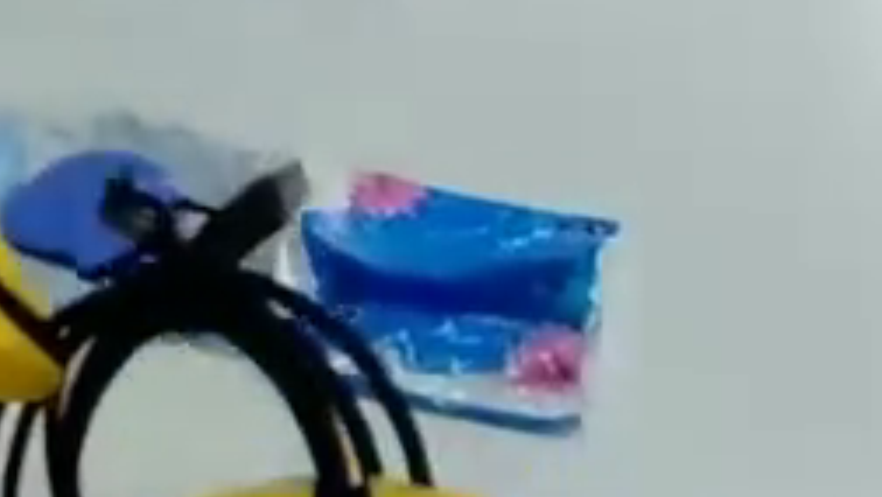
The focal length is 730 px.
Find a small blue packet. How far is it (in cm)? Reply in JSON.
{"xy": [467, 292], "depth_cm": 29.4}
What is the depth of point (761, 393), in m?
0.255
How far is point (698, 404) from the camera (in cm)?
25.8
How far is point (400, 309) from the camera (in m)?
0.304
